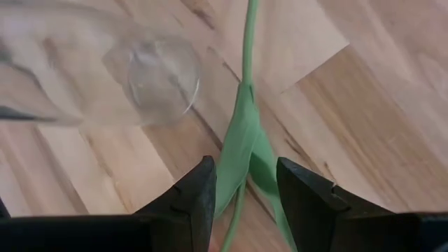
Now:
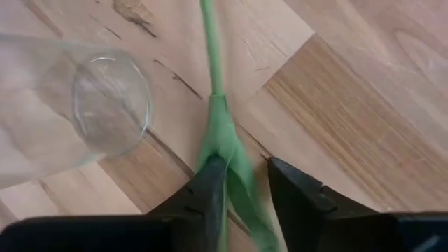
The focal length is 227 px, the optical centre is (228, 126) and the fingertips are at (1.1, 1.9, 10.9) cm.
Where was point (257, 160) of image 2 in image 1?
[281, 146]
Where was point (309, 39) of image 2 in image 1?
[342, 49]
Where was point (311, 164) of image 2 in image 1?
[327, 154]
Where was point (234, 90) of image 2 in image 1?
[269, 82]
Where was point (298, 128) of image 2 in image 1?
[321, 122]
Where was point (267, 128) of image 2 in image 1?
[294, 118]
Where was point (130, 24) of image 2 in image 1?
[193, 16]
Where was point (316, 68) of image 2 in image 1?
[345, 74]
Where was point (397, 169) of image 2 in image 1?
[401, 168]
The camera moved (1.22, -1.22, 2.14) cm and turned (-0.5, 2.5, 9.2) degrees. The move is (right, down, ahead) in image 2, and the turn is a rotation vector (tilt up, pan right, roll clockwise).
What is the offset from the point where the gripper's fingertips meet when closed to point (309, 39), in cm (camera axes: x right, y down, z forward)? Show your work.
In image 1: (342, 49)
Lens distortion: small
Corrected for the turn = (342, 49) rotated by (0.5, -2.5, -9.2) degrees = (317, 32)
Disparity in x = 317 - 309 = 8 px, too small to triangulate
Depth by eye ≈ 9.8 cm
Right of the camera = (x - centre x) · depth / focal length = (309 - 228) · 9.8 / 227 = 3.5 cm
Down from the camera = (y - centre y) · depth / focal length = (39 - 126) · 9.8 / 227 = -3.8 cm
From the fingertips = (right, down, depth) - fingertips = (3.5, -3.8, 9.8) - (1.1, 1.9, 10.9) = (2.4, -5.7, -1.1) cm
Between the fingers? no
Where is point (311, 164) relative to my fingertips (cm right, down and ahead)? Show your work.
In image 1: (327, 154)
Lens distortion: small
Corrected for the turn = (327, 154) rotated by (0.5, -2.5, -9.2) degrees = (318, 136)
Disparity in y = 136 - 164 = -28 px
Pixels from centre = 136 - 126 = 10 px
Depth = (focal length · move down - pixels from centre · move ahead) / disparity = (227 · (-1.22) - 10 · 2.14) / (-28) = (-276.94 - 21.4) / (-28) = -298.34 / (-28) = 10.7 cm
Right of the camera = (x - centre x) · depth / focal length = (311 - 228) · 10.7 / 227 = 3.9 cm
Down from the camera = (y - centre y) · depth / focal length = (164 - 126) · 10.7 / 227 = 1.8 cm
From the fingertips = (right, down, depth) - fingertips = (3.9, 1.8, 10.7) - (1.1, 1.9, 10.9) = (2.8, -0.1, -0.2) cm
Between the fingers? maybe
